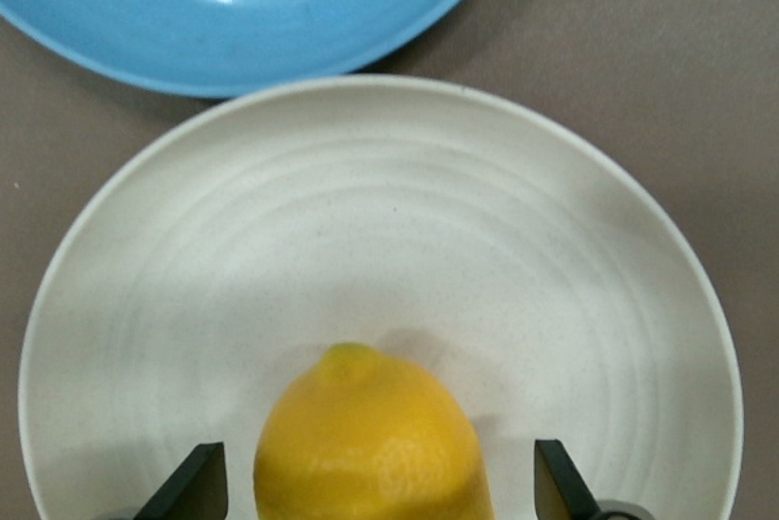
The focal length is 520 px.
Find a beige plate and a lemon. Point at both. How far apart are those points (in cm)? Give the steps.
Beige plate: at (385, 243), depth ≈ 17.2 cm
Lemon: at (374, 474), depth ≈ 13.2 cm
Offset in the image plane ≈ 6.0 cm
Depth offset = 17.2 − 13.2 = 4.0 cm
Distance = √(offset in the image plane² + depth offset²) = √(6.0² + 4.0²) = 7.2 cm
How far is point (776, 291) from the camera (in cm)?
17.5
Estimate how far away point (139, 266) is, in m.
0.164
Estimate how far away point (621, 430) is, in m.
0.174
